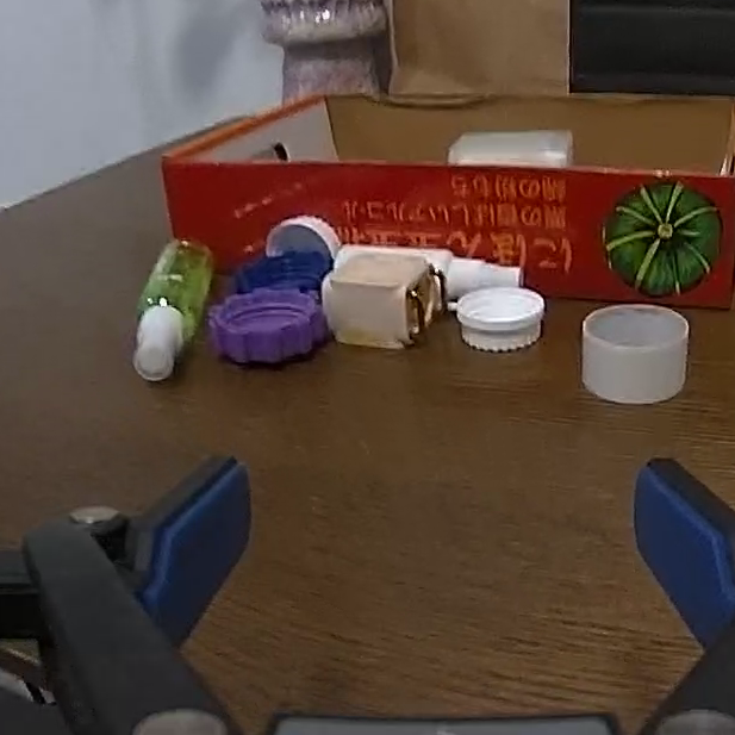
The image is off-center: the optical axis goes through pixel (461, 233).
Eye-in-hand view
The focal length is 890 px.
Input: The camera defines the axes x right, y down, z forward. What's the position of the purple lid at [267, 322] relative to it in cm?
Output: (-8.1, 2.5, 39.8)
